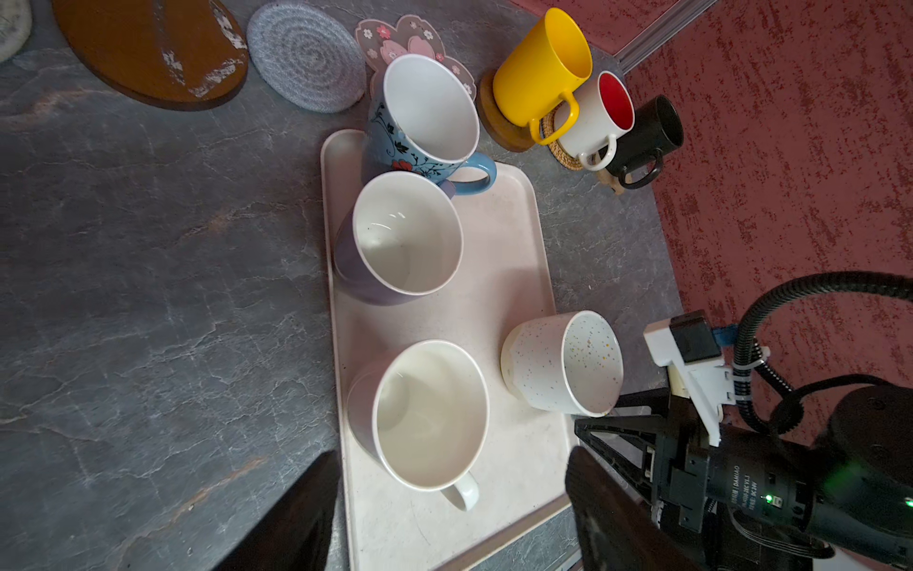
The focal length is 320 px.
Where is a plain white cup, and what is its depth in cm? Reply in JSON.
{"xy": [562, 371], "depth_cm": 28.5}
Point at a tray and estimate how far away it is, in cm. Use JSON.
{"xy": [410, 530], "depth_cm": 27.2}
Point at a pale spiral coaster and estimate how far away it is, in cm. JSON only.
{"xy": [305, 54], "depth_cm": 30.3}
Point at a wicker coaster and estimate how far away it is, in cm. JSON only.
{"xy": [566, 159], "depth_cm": 49.9}
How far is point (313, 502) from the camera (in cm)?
7.8
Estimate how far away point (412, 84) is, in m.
0.255
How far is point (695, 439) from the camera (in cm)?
25.0
